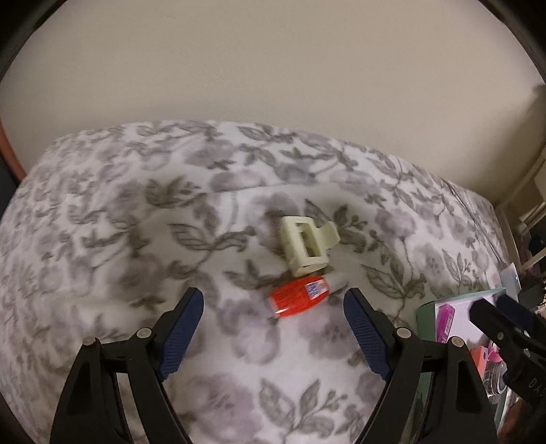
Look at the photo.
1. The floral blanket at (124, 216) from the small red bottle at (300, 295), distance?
22.2 cm
